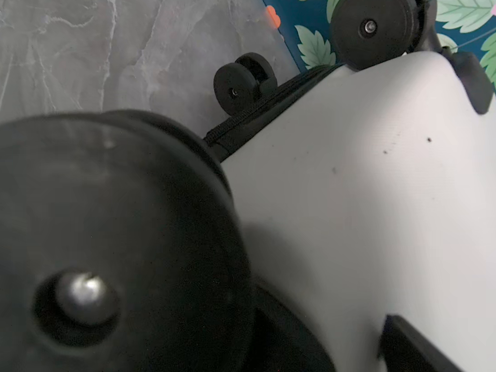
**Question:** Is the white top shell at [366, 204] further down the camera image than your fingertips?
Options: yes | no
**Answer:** no

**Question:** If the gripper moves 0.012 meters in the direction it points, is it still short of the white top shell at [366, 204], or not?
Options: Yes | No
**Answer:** Yes

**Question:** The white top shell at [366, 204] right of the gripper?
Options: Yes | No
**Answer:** Yes

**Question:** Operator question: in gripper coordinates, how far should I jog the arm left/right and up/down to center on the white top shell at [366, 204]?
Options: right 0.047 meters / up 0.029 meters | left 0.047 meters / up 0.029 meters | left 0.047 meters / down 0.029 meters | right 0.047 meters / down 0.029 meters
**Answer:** right 0.047 meters / up 0.029 meters

